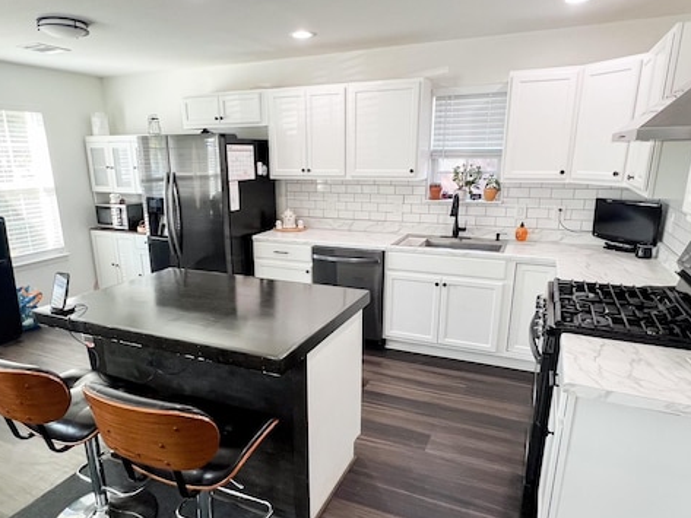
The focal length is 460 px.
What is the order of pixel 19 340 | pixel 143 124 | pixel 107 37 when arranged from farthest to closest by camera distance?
pixel 143 124 → pixel 19 340 → pixel 107 37

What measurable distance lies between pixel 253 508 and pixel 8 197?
4187mm

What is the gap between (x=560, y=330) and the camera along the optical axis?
6.32 ft

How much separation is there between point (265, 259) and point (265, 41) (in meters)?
1.79

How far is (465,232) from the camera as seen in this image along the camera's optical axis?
4086mm

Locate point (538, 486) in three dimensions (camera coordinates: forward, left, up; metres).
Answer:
(2.05, -0.86, -1.02)

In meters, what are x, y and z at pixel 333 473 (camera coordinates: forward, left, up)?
(2.24, 0.06, -1.08)

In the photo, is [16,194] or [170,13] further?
[16,194]

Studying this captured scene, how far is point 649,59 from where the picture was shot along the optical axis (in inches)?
110

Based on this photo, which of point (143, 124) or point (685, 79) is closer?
point (685, 79)

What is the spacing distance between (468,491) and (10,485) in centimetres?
238

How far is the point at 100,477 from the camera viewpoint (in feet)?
6.47

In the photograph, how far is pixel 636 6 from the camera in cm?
310

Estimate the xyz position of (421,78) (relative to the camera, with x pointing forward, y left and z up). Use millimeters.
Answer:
(3873, -603, 1452)

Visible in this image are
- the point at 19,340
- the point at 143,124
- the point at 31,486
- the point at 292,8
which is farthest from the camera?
the point at 143,124

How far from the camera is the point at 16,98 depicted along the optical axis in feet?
14.7

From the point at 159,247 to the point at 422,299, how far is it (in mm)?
2732

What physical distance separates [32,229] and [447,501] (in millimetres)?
4788

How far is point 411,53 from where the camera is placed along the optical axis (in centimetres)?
404

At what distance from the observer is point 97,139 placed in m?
5.12

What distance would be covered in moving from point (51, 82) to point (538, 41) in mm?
4673

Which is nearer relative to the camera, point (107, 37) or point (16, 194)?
point (107, 37)

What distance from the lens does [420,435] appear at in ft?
9.04
